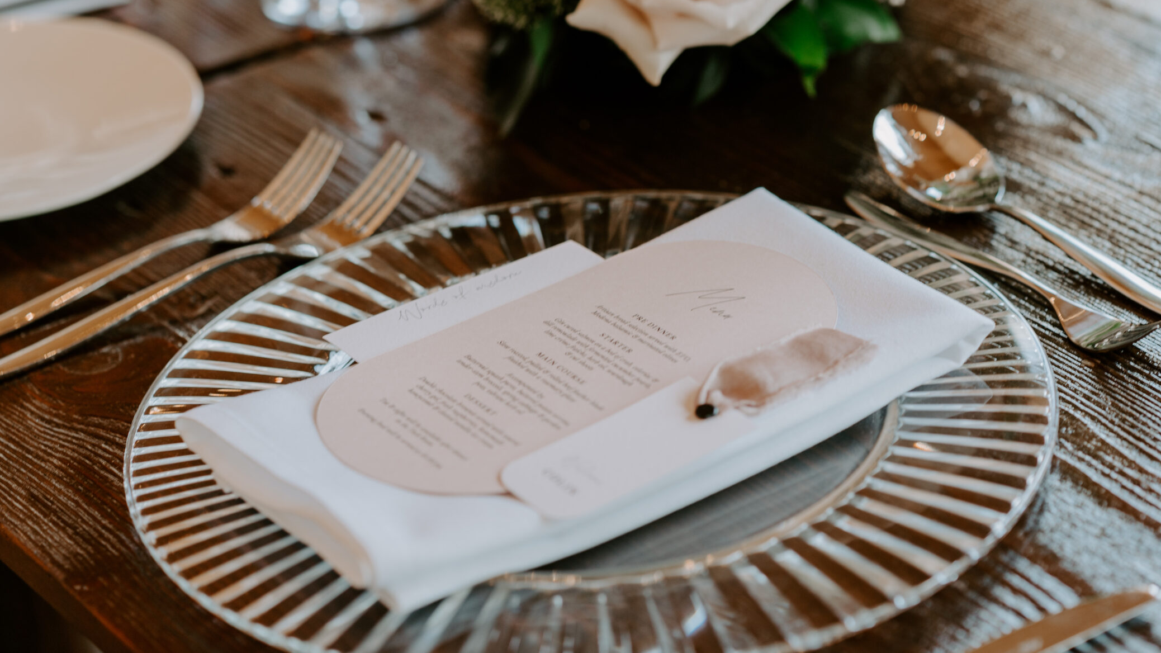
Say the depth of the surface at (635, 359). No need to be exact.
Close to 57 cm.
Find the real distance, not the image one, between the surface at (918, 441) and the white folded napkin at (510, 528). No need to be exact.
approx 12 cm
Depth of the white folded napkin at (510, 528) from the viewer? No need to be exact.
Looks like 51 cm.
